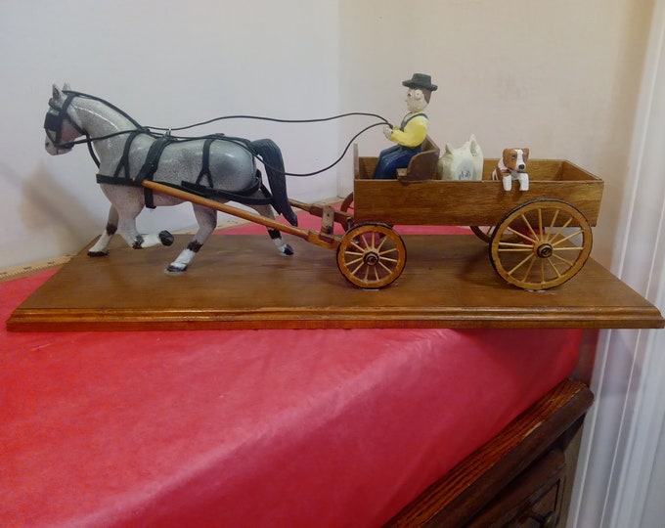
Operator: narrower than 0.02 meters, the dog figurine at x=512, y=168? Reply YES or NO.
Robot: NO
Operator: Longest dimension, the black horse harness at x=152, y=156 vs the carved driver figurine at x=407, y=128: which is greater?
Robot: the black horse harness
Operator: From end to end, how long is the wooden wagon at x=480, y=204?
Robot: 0.454 meters
